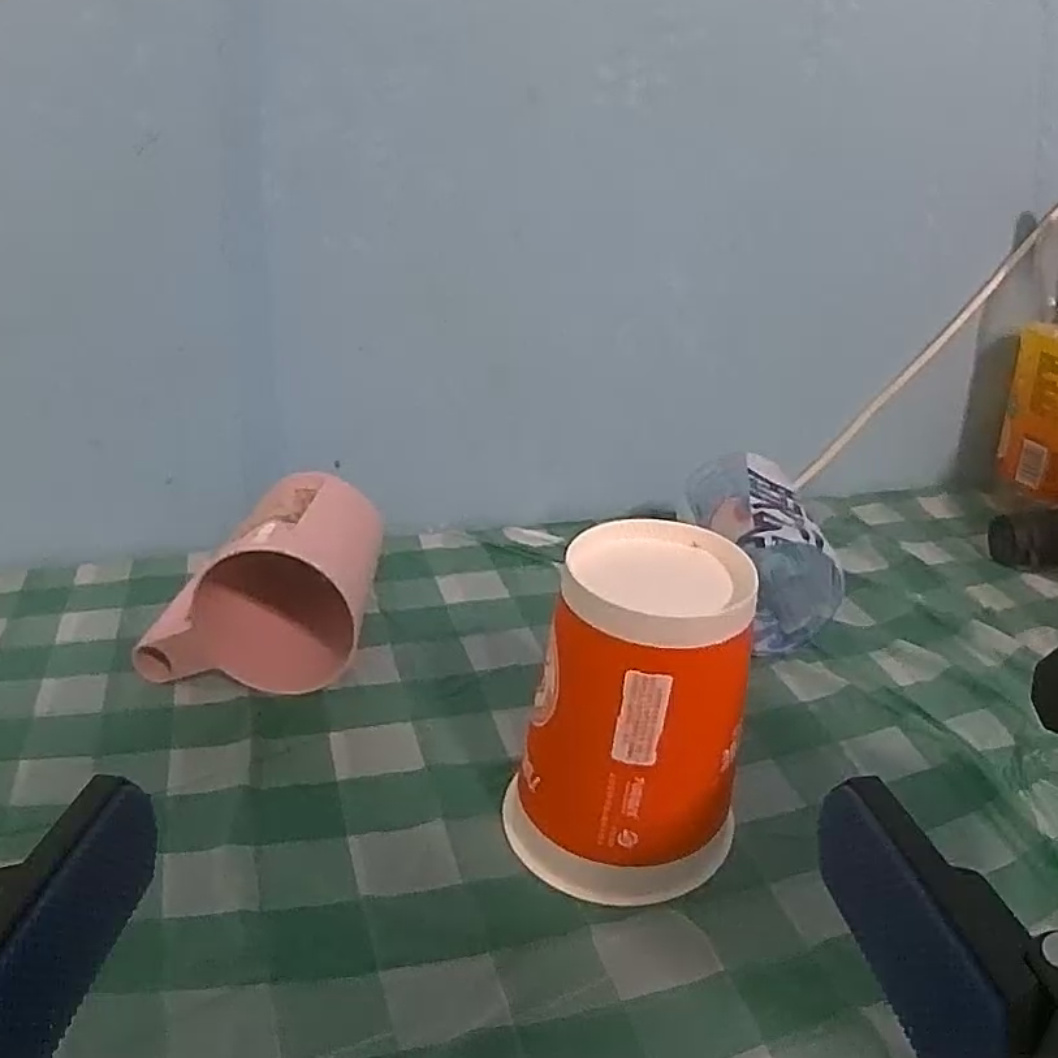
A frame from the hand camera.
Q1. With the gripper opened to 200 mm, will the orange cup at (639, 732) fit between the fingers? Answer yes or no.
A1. Yes

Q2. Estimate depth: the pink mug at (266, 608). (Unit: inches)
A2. Approx. 14.4 in

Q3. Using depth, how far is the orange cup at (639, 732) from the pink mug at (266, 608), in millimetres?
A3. Approx. 204 mm

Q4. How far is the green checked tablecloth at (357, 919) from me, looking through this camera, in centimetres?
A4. Approx. 24.3 cm

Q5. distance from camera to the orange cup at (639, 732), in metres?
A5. Approx. 0.227 m

